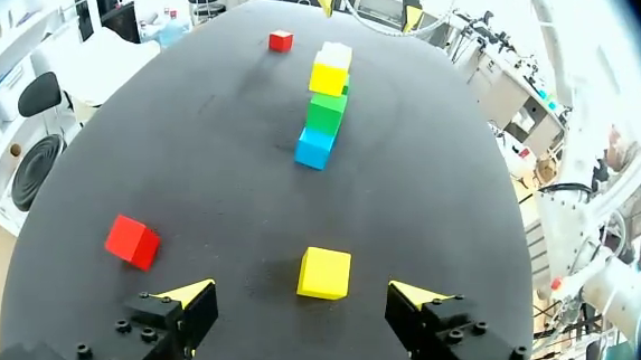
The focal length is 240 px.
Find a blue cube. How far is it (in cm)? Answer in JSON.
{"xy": [313, 149], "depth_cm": 21.1}
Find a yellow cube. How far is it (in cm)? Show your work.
Pixel: (326, 268)
Edges: (301, 270), (348, 278)
Apparent span = √((348 − 301)² + (278 − 270)²) = 48 px
Real span ≈ 3.2 cm
Distance from the camera = focal length × real span / apparent span = 240 × 3.2 / 48 = 16.0 cm
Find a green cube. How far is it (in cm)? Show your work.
Pixel: (326, 112)
Edges: (309, 106), (341, 116)
Apparent span = √((341 − 309)² + (116 − 106)²) = 34 px
Real span ≈ 2.9 cm
Distance from the camera = focal length × real span / apparent span = 240 × 2.9 / 34 = 20.5 cm
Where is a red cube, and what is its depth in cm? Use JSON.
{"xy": [131, 240], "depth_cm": 13.8}
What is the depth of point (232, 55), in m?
0.33
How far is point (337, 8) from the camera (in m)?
1.70
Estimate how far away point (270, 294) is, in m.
0.17
